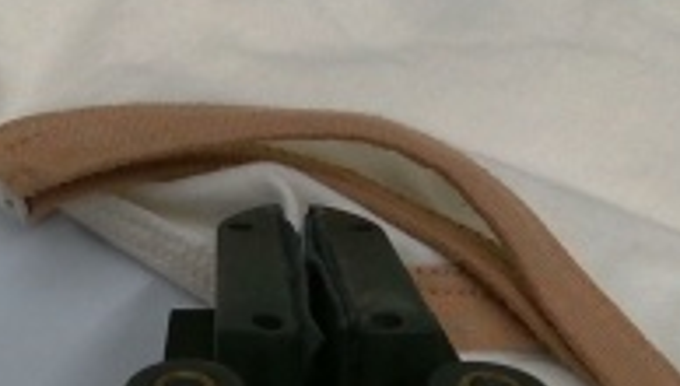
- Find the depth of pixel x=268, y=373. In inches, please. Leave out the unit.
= 3.0
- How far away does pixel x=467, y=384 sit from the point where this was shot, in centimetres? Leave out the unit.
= 7.2
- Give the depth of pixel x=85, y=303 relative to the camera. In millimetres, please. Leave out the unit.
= 133
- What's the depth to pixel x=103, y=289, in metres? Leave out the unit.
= 0.136
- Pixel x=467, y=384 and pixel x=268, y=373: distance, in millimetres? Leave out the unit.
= 20
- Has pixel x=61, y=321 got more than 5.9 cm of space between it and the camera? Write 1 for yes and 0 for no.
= 1
